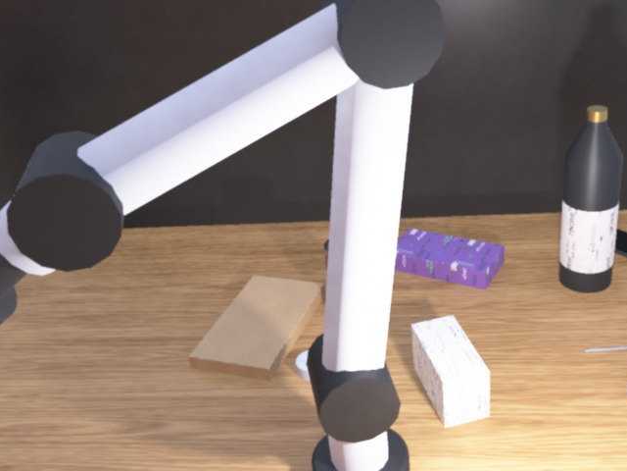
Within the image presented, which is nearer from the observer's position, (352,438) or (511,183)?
(352,438)

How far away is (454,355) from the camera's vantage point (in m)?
1.025

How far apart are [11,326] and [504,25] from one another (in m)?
1.147

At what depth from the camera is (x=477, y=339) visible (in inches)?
46.44

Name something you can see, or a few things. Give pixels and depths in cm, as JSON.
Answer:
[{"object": "bottle", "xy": [590, 206], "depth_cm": 117.3}, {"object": "box", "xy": [449, 258], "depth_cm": 132.8}]

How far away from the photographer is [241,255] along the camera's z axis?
1.497m

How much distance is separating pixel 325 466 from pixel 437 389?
190mm

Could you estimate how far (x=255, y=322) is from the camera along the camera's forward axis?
125.0 centimetres

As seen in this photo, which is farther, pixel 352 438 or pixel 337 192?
pixel 352 438

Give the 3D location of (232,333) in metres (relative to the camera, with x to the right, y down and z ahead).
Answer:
(-0.131, 0.158, 1.231)

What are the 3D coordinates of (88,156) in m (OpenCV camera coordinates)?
(-0.198, -0.069, 0.674)

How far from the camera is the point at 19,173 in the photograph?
1.937m

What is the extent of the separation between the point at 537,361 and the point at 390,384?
1.215 feet

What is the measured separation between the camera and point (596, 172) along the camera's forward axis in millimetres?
1142

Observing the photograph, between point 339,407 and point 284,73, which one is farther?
point 339,407

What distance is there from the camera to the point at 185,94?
0.676 meters

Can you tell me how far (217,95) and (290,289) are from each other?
693 mm

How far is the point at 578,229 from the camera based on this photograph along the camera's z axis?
120.1cm
